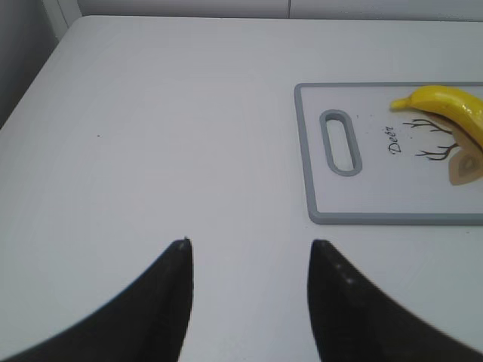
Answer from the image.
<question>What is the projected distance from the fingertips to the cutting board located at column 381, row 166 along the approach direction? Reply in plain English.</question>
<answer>Along the tool axis, the cutting board located at column 381, row 166 sits beyond the tool tip by 303 mm.</answer>
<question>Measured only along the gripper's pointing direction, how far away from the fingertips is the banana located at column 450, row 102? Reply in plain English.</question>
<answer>Only counting the approach direction, the banana located at column 450, row 102 is forward of the fingertip plane by 356 mm.</answer>
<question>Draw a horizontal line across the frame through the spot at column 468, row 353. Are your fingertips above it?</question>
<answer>Yes.</answer>
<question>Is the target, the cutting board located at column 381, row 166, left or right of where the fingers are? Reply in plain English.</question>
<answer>Relative to the end effector, the cutting board located at column 381, row 166 falls on the right.</answer>
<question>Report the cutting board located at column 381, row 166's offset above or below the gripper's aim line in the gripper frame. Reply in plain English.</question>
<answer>The up/down offset of the cutting board located at column 381, row 166 from the tool axis, in the gripper frame, is 74 mm down.</answer>
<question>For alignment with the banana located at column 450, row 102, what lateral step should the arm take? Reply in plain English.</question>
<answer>With respect to the gripper tips, the lateral displacement of the banana located at column 450, row 102 is 248 mm right.</answer>
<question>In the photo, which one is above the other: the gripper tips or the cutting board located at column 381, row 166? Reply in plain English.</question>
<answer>The cutting board located at column 381, row 166 appears above the gripper tips in the photo.</answer>
